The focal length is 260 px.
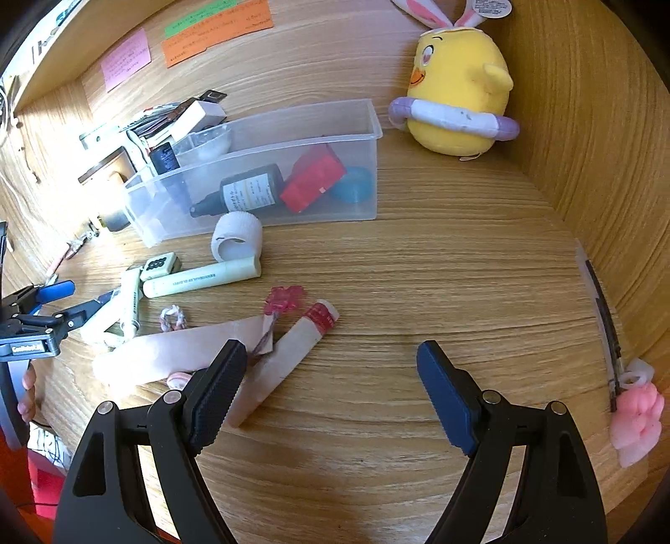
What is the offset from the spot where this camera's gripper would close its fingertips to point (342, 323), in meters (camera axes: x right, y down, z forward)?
(0.005, -0.011, 0.016)

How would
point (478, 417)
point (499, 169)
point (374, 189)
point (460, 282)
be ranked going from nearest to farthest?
point (478, 417) < point (460, 282) < point (374, 189) < point (499, 169)

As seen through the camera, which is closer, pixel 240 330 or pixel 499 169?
pixel 240 330

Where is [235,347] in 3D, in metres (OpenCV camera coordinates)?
(-0.040, 0.029, 0.101)

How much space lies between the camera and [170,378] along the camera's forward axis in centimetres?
11.6

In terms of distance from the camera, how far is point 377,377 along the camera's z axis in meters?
0.120

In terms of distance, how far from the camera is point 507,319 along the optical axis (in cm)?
12.6

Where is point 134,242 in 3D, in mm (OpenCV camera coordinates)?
(-253, -45, 261)

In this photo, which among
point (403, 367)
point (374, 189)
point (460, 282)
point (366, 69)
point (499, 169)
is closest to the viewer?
point (403, 367)

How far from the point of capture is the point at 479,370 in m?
0.111

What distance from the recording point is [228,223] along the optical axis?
0.170m

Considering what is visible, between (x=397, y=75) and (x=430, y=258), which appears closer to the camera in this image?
(x=430, y=258)

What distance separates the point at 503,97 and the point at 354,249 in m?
0.237

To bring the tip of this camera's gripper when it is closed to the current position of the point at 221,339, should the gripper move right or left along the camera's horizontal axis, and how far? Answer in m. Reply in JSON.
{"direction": "left", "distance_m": 0.061}

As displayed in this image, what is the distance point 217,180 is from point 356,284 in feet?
0.444

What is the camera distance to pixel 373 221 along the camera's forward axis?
20.4cm

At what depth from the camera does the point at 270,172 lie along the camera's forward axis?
0.176m

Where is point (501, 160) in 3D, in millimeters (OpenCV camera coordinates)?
(227, -156, 263)

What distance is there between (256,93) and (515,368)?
0.472 m

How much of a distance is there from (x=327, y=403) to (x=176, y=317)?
0.124 meters

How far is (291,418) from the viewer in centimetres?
11.2

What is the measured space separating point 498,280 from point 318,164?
5.75 inches

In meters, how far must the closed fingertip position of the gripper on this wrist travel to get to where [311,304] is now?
0.037

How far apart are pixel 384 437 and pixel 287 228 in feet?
0.569

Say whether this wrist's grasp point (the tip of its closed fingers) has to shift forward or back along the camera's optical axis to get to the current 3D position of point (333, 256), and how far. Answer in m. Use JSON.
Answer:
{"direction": "forward", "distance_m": 0.055}

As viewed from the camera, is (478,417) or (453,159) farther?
(453,159)

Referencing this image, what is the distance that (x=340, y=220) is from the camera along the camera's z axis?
0.210 m
